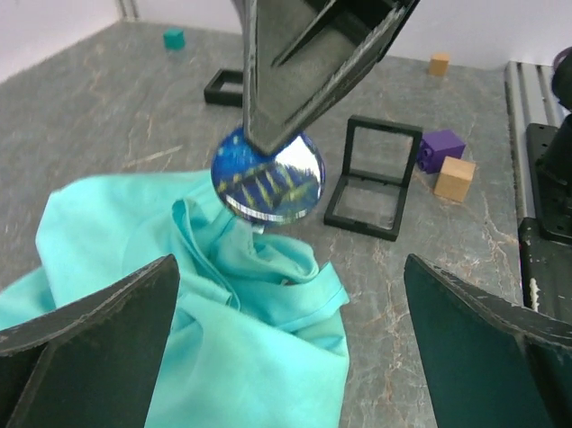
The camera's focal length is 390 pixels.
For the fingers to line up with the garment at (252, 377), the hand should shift 1 inch left.
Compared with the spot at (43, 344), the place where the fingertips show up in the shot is higher.
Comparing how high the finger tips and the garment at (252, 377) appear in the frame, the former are higher.
